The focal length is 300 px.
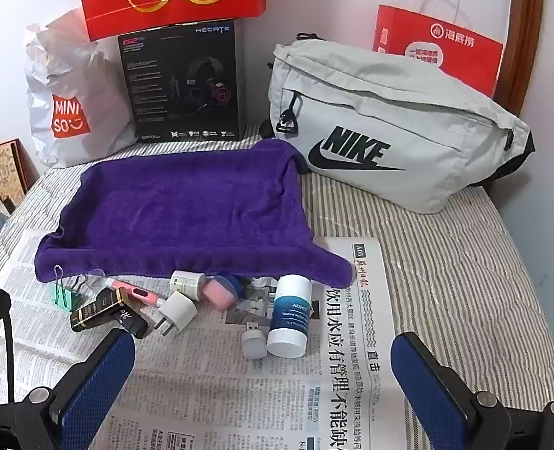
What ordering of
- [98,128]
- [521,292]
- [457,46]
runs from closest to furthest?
[521,292] < [457,46] < [98,128]

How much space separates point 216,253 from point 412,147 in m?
0.28

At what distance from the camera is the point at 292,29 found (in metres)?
0.48

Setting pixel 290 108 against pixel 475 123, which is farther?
pixel 290 108

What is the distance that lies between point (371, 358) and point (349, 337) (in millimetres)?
32

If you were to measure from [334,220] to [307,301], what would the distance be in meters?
0.15

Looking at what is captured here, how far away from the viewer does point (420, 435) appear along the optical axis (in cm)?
20.2

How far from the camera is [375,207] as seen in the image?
426 mm

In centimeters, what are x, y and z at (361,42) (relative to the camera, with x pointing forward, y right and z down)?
(48.9, 16.5, -35.4)

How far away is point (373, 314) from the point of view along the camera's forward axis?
296mm

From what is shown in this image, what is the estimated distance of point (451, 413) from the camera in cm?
6.0

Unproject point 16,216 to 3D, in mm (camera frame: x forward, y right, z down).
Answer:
(410, -485, -26)

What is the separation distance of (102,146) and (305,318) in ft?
1.63

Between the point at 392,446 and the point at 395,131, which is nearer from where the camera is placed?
the point at 392,446

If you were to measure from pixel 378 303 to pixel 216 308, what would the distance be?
17.2 cm

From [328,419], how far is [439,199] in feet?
1.08

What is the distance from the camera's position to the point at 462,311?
0.30 meters

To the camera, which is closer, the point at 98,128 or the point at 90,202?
the point at 90,202

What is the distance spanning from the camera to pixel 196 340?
0.906 ft

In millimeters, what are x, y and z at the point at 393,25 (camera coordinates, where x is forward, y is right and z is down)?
(382, 189, -324)

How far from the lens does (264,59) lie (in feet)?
1.70

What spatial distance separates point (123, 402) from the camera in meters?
0.22

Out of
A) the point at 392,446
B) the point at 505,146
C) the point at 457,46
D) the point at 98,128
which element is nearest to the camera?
the point at 392,446
